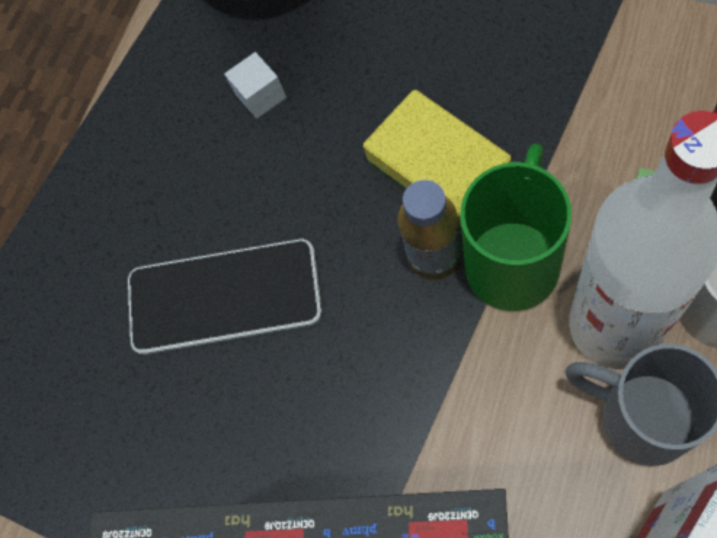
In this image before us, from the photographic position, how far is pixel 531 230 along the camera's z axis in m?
0.689

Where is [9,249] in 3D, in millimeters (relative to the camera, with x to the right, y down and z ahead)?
(-290, -16, 759)

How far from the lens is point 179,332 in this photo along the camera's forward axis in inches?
27.58

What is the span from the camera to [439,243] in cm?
62.1

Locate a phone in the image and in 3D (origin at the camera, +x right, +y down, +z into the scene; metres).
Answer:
(223, 297), at (-0.107, 0.023, 0.705)

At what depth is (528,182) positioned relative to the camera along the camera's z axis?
0.617m

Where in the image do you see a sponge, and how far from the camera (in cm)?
(431, 149), 69.8 cm

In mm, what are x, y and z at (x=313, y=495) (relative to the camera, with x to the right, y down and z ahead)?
(-33, 171, 647)

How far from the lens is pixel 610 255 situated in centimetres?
47.8

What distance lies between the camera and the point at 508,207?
66.3cm

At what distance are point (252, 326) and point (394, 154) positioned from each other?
0.180 m

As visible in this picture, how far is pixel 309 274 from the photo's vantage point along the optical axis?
0.701 metres

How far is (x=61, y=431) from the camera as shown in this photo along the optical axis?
2.282 ft
